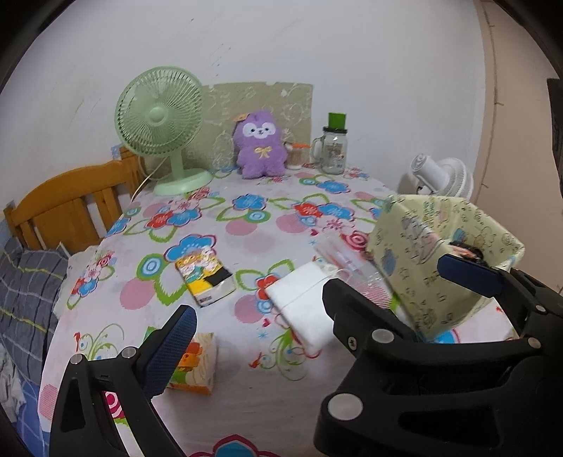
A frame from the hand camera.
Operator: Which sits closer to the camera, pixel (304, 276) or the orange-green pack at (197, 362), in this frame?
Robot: Going with the orange-green pack at (197, 362).
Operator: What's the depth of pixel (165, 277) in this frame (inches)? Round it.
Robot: The camera is 10 in from pixel (165, 277).
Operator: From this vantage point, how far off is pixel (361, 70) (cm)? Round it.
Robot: About 54 cm from the camera.
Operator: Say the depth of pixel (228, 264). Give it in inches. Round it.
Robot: 11 in, roughly.
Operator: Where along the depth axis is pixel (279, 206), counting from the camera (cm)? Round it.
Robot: 42 cm, roughly.
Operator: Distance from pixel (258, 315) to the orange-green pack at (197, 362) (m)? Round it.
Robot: Around 0.09 m, point to point.
